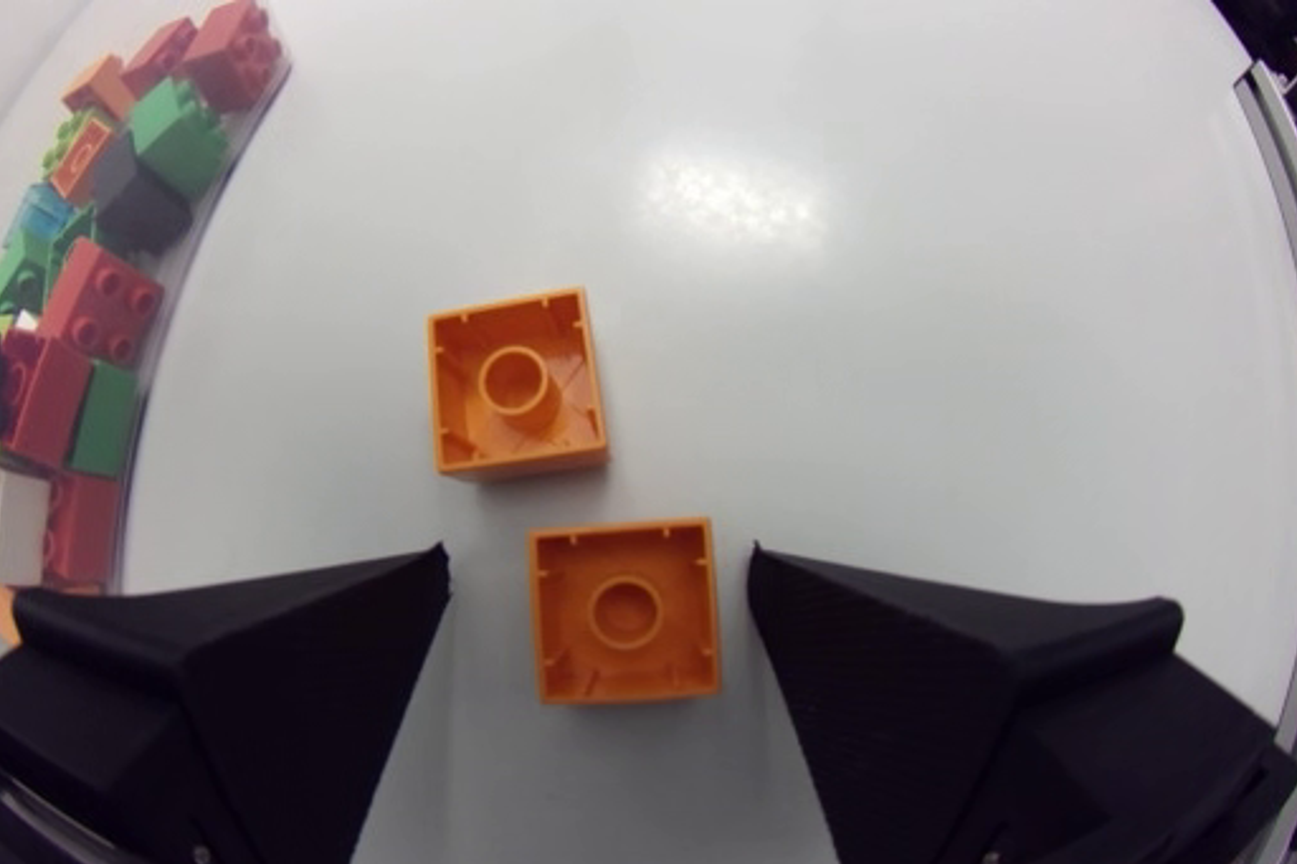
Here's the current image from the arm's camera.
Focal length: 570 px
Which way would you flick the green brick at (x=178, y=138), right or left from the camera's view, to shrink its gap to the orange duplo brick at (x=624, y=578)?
Right
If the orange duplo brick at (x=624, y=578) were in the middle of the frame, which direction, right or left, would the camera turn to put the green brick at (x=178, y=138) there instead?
Left
